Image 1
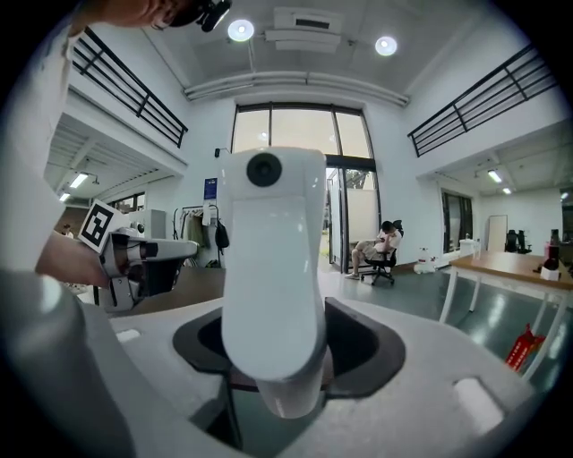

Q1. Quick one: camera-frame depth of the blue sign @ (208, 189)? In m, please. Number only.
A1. 2.46

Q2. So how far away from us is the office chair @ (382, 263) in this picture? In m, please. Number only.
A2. 2.20

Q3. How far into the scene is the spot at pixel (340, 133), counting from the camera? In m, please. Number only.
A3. 2.84

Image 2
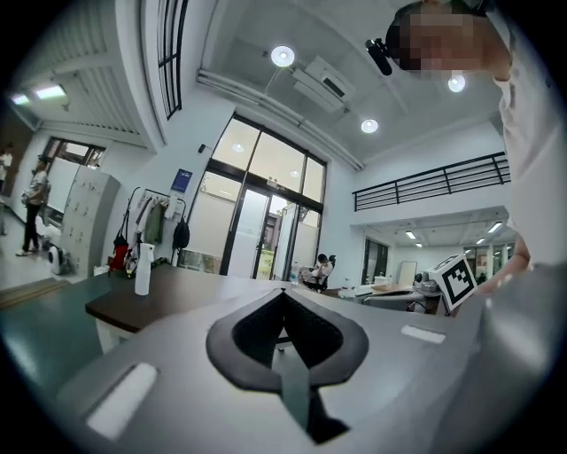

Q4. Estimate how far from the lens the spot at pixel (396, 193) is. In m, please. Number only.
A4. 3.22

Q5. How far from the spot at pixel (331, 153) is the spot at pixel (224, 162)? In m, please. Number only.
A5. 3.53

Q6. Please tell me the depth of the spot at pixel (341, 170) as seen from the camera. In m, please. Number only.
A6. 4.45

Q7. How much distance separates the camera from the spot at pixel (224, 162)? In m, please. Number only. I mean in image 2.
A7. 2.77

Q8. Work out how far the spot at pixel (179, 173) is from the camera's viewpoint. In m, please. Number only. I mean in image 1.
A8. 2.30

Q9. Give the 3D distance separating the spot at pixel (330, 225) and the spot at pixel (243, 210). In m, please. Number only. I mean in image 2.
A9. 2.51

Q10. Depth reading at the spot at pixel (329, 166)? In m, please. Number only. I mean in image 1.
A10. 2.79

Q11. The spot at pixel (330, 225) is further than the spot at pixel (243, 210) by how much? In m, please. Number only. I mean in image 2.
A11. 0.89

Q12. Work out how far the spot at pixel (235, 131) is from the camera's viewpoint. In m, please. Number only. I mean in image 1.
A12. 2.73

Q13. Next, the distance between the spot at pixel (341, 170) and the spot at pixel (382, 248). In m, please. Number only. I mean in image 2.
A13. 4.72

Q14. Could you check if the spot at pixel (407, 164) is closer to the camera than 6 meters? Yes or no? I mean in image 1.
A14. yes

